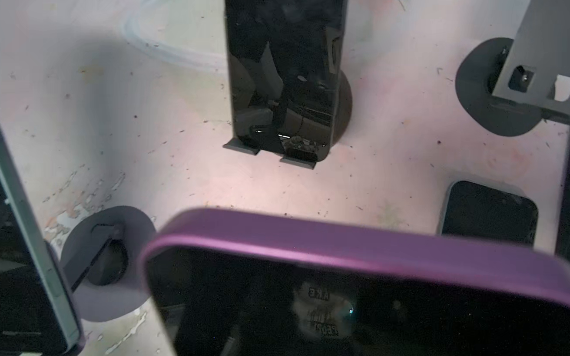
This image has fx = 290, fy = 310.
Say the depth of point x=309, y=87.

18.4 centimetres

Where along the depth axis is point x=505, y=161, counting from the camera?

22.1 centimetres

I want to know how far point x=546, y=4 is from the camera.

15.1 centimetres

Can you tell how far point x=171, y=13 is from the camera?

30.5 centimetres

Find the distance between point x=104, y=155 and the camera.

29.8 centimetres

Where along the depth axis is point x=14, y=34, counting from the camera?

33.6 centimetres

Distance of point x=102, y=19 from the lens?

31.9 centimetres

